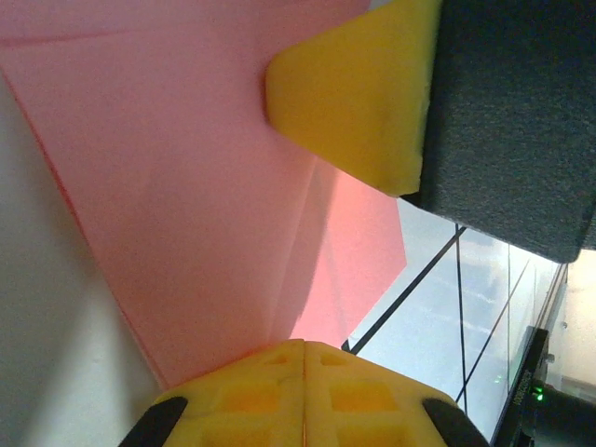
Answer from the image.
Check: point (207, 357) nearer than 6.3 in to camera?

yes

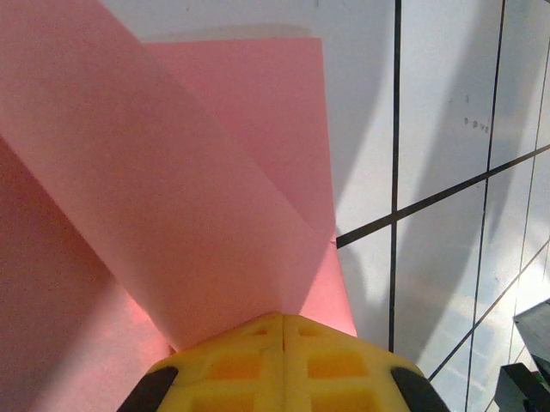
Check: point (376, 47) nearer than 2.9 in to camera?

no

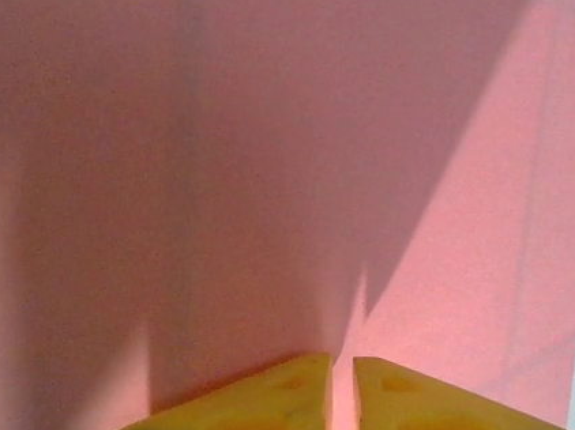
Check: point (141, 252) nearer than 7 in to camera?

yes

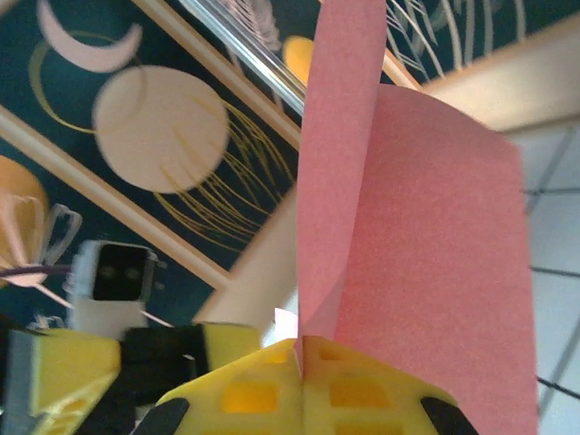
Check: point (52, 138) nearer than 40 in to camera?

yes

